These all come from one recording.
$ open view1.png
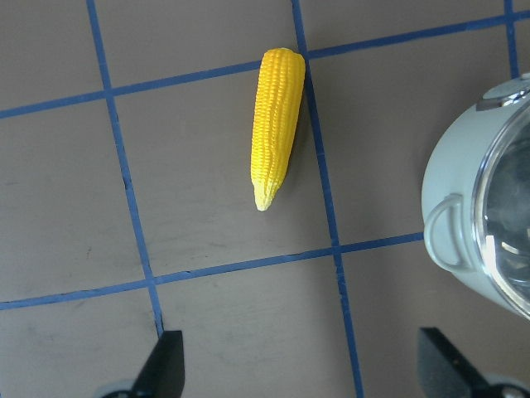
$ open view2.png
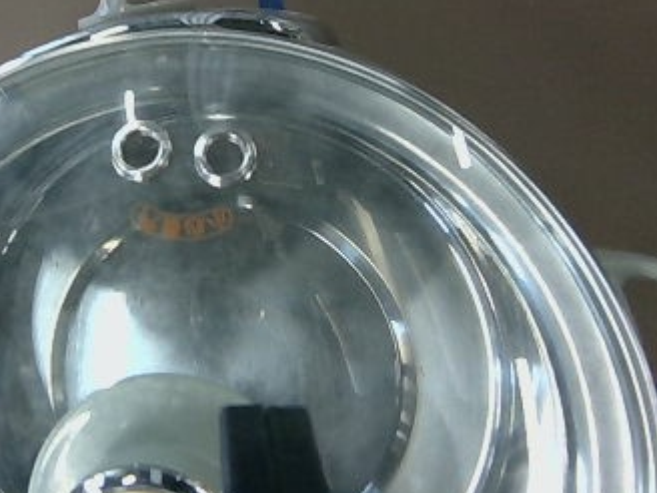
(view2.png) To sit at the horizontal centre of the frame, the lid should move right.
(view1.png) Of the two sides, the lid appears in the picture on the right.
